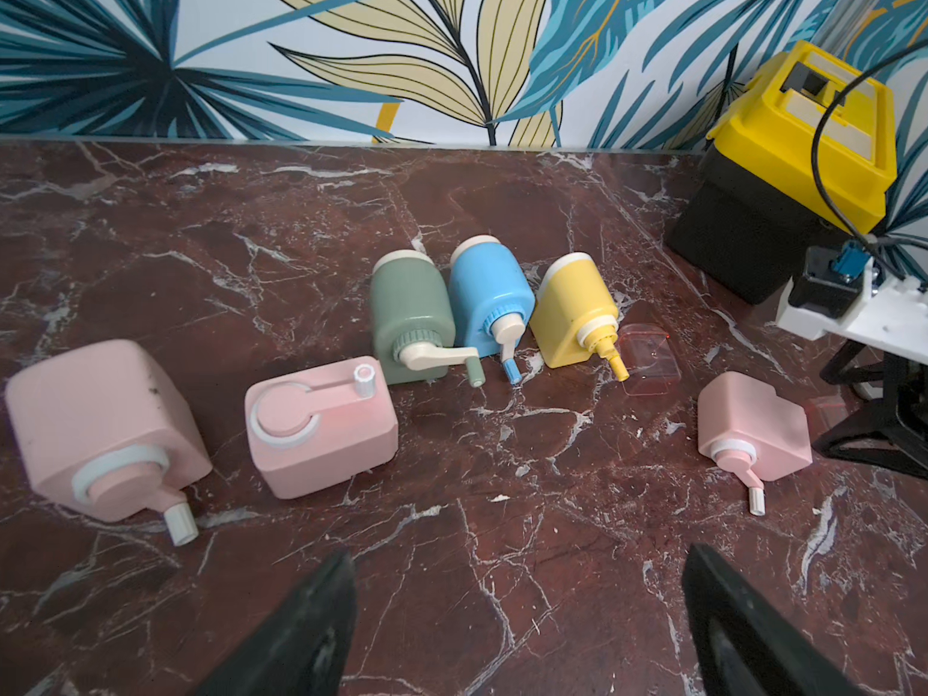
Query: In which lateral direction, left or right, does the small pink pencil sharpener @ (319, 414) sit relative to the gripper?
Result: left
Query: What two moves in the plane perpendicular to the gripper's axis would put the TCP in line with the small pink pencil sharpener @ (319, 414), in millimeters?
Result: left: 116, down: 57
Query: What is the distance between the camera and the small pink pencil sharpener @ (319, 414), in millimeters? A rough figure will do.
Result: 233
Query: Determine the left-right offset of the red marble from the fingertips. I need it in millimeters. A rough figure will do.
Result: right: 5
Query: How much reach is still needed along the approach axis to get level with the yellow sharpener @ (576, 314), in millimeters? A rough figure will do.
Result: 237
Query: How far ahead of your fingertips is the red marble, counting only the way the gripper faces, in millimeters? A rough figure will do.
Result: 148
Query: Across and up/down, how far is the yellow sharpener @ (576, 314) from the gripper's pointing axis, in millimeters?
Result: right: 45, down: 48
